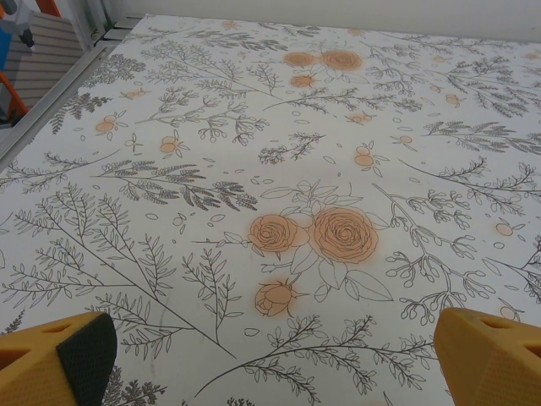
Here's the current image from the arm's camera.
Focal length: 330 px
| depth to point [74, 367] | 7.7 centimeters |
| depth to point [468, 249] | 18.9 centimeters |
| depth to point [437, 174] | 22.6 centimeters |
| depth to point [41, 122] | 27.8 centimeters |
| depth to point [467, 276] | 17.8 centimeters |
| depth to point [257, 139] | 24.5 centimeters |
